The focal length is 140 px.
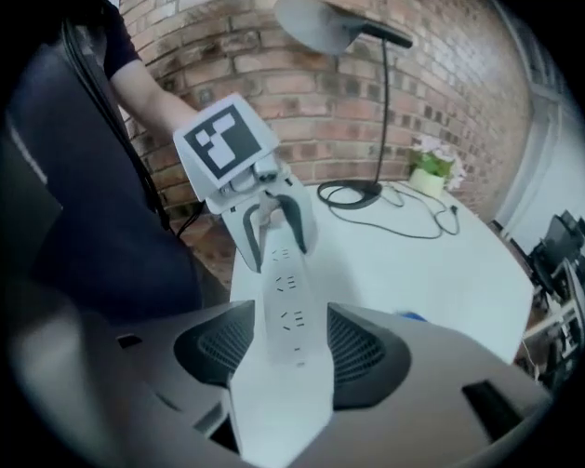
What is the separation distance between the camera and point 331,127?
315 millimetres

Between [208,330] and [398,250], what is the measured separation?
29.4 centimetres

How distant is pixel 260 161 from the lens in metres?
0.12

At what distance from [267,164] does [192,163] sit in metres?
0.07

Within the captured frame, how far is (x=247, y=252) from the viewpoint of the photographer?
0.17m

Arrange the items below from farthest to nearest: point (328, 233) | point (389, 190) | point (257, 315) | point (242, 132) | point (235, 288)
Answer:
1. point (389, 190)
2. point (328, 233)
3. point (235, 288)
4. point (257, 315)
5. point (242, 132)

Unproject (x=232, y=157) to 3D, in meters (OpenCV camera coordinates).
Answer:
(-0.051, -0.065, 0.105)

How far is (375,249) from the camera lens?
0.23 metres

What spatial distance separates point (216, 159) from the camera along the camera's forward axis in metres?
0.10

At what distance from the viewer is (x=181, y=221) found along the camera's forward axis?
1.393ft

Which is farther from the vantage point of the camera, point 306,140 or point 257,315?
point 306,140

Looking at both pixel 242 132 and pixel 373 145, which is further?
pixel 373 145

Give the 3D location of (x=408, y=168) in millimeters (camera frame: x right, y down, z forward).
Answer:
(459, -255, 426)

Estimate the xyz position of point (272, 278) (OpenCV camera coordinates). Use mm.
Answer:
(-24, 53, 162)

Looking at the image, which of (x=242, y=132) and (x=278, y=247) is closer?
(x=242, y=132)

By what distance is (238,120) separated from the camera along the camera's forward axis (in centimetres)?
9.4

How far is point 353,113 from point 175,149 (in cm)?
49.6

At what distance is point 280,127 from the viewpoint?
300 mm

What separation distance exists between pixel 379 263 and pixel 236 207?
232 mm

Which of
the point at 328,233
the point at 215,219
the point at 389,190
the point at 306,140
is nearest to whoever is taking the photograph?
the point at 328,233

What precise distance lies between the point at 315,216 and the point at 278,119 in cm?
25.9

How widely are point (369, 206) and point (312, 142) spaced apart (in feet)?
0.75

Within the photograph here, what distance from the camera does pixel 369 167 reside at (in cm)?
41.3
